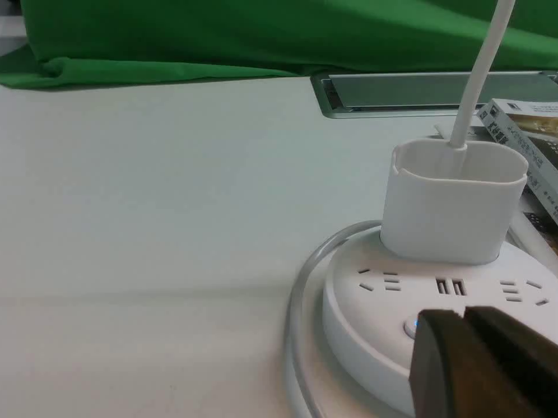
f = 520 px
In this image, which is closer: the spot at pixel x=544, y=39 or the spot at pixel x=398, y=219?
=> spot at pixel x=398, y=219
What's the range from the camera to the spot at pixel x=269, y=182? I need it in centimeters.
=> 43.7
Estimate the distance between the camera and the spot at pixel x=386, y=55. I need it in centimeters.
=> 61.8
Is distance camera to the spot at pixel x=337, y=200 smaller than 30 centimeters?
=> No.
How much distance separates the camera from the spot at pixel x=447, y=187? I need it in centimeters.
=> 28.0
What is the distance between the camera and the spot at pixel x=15, y=233? I need it in centimeters.
=> 37.8
